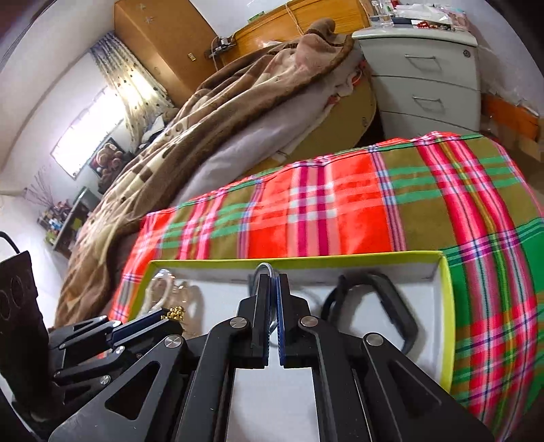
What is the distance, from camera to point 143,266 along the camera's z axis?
274mm

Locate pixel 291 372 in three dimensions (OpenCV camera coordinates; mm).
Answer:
(14, 96, 115)

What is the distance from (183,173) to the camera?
17.67 inches

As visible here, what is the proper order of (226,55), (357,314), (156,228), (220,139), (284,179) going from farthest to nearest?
(226,55) → (220,139) → (156,228) → (284,179) → (357,314)

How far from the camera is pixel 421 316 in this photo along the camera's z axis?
0.096m

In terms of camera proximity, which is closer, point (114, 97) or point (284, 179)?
point (284, 179)

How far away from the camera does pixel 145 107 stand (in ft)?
5.863

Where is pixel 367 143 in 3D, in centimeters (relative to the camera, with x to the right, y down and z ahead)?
(37.3, -32.4, 69.5)

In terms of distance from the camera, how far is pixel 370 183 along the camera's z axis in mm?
163

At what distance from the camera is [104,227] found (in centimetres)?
63.3

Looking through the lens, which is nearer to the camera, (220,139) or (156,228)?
(156,228)

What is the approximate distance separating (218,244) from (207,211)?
7.1 cm

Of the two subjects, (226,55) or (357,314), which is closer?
(357,314)

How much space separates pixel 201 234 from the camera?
0.240 metres

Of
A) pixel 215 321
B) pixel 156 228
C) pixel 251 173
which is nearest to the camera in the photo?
pixel 215 321

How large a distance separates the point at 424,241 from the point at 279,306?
0.112 metres

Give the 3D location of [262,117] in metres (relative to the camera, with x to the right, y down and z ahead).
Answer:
(-0.019, -0.259, 0.440)

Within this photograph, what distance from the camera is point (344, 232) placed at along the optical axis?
0.507 ft

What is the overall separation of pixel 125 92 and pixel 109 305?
2377 mm

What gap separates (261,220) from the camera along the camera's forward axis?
0.199 m

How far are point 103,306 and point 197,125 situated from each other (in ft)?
1.808

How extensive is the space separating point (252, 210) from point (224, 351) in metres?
0.164

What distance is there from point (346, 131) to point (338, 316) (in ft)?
2.027
